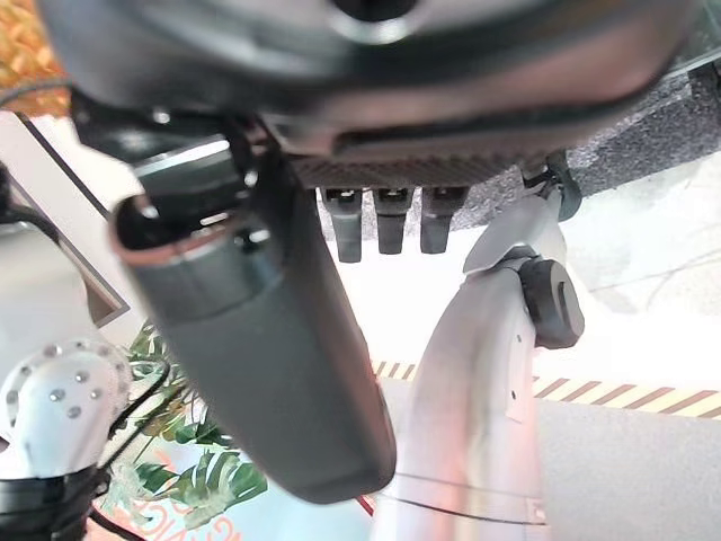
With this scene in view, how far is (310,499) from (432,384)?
5.75 inches

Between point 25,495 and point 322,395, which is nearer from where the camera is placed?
point 322,395

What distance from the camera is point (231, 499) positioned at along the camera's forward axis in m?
1.126

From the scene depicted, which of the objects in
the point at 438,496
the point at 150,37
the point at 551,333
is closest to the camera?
the point at 150,37

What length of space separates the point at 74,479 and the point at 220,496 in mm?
1090

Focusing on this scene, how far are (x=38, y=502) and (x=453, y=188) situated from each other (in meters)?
0.324

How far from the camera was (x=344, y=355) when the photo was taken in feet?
0.230

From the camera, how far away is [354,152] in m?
0.062

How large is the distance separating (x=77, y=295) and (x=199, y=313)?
0.883 ft

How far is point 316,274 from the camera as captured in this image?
65 mm

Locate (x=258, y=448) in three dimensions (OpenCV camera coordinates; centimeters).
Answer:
(-2.0, 3.5, 7.1)

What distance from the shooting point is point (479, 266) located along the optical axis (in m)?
0.309

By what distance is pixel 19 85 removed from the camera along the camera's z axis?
0.130m

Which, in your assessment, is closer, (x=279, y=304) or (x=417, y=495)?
(x=279, y=304)

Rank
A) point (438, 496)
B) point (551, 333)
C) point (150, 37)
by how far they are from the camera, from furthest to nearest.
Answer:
point (551, 333) > point (438, 496) > point (150, 37)

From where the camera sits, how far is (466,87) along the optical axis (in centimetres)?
5.0

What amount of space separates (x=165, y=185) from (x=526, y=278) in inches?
11.33

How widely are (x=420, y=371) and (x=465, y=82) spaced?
20.6 centimetres

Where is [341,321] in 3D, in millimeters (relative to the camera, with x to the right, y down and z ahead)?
(-3, 8, 70)

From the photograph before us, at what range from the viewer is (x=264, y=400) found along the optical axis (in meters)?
0.065

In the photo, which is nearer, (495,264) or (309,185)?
(309,185)

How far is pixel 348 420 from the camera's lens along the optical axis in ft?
0.242

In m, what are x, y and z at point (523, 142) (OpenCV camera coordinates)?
(0.030, -0.025, 0.062)
